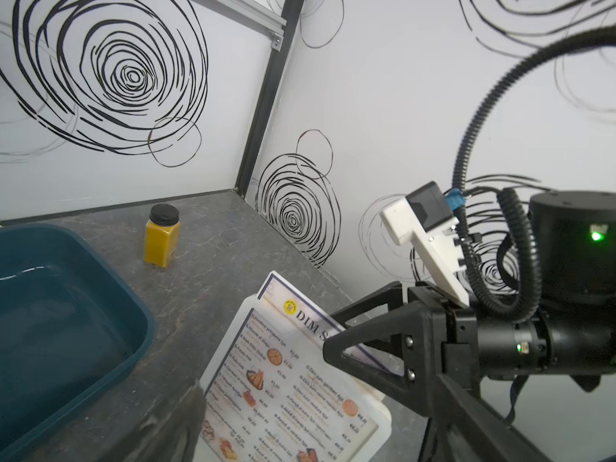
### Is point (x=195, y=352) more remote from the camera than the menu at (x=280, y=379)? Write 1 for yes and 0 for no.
1

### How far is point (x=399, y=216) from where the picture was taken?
About 18.2 cm.

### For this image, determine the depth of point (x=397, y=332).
About 17.2 cm.

